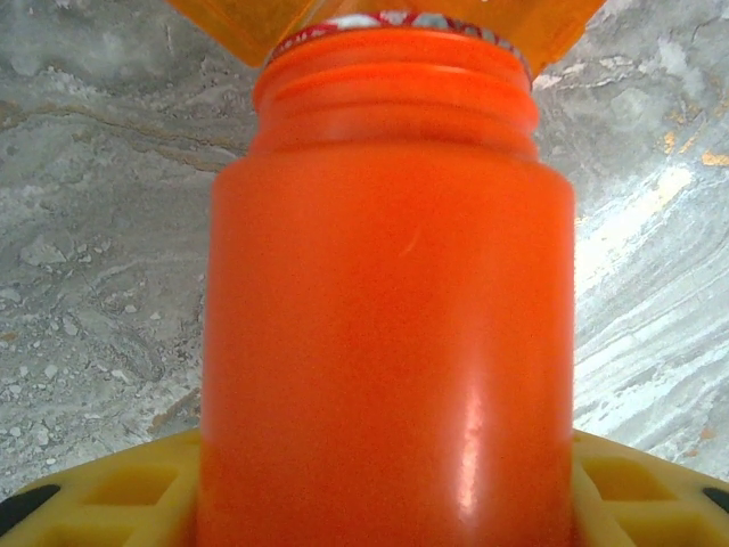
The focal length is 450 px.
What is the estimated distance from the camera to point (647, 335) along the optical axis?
0.13 m

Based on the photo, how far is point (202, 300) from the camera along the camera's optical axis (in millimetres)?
122

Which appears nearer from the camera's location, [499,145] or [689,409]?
[499,145]

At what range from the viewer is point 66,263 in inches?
4.65

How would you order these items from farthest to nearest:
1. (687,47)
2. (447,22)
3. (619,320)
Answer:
(619,320) > (687,47) > (447,22)

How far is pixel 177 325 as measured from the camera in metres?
0.12

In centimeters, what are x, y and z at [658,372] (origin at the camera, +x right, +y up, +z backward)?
(8.7, -2.9, -13.3)

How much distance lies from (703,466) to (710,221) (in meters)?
0.08

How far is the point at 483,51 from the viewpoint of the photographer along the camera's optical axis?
0.06m

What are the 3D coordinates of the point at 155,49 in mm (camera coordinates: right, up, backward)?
(-50, 53, -104)

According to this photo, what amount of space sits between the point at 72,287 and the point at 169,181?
4.1cm

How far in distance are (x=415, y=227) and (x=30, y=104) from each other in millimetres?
108

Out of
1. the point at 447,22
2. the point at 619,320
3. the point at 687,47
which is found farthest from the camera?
the point at 619,320

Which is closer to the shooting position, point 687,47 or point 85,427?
point 687,47

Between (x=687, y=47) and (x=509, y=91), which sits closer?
(x=509, y=91)

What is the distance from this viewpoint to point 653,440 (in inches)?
5.50

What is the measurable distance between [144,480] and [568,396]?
0.07m

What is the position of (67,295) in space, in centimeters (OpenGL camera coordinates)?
(-8.2, -0.6, -12.1)

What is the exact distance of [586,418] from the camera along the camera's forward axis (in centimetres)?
13.7

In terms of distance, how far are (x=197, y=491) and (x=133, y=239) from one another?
0.251 feet

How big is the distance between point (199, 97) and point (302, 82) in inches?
2.32

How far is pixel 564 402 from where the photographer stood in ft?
0.21

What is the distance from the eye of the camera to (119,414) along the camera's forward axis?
0.13 meters
